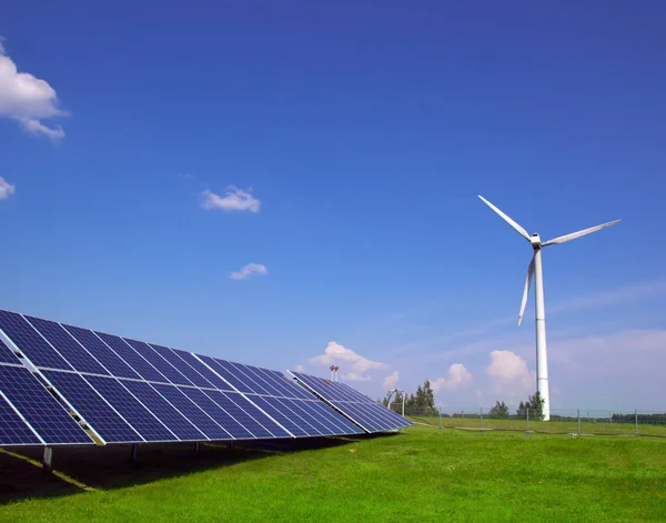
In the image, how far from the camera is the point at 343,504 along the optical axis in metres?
19.5

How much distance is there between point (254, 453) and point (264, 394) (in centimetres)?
397

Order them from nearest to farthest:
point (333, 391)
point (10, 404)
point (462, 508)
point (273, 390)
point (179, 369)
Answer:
point (10, 404) < point (462, 508) < point (179, 369) < point (273, 390) < point (333, 391)

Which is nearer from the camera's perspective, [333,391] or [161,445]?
[161,445]

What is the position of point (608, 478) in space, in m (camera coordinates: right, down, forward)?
(12.27, 9.63, 25.73)

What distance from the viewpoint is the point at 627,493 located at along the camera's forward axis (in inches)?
909

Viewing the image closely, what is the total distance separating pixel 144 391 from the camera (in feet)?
75.9

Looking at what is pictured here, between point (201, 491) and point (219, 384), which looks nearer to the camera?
point (201, 491)

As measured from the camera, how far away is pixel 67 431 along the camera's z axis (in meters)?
16.6

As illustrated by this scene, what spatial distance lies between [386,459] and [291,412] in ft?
19.7

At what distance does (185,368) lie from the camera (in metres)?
30.1

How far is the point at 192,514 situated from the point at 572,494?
48.5ft

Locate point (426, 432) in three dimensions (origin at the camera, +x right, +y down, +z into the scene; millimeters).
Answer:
(7703, 14038, 47500)

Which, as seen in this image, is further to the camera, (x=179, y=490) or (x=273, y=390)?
(x=273, y=390)

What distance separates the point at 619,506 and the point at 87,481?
61.8ft

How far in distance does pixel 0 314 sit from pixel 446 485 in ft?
60.2

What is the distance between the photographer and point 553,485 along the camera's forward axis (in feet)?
79.7

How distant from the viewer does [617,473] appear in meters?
26.6

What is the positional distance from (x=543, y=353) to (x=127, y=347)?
51.0 metres

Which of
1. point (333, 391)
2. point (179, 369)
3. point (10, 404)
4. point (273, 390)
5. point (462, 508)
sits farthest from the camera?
point (333, 391)

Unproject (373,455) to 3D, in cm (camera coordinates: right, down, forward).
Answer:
(220, 1056, 3145)

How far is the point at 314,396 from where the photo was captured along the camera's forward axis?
41.2 metres

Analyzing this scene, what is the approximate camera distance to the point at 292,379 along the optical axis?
43406 mm
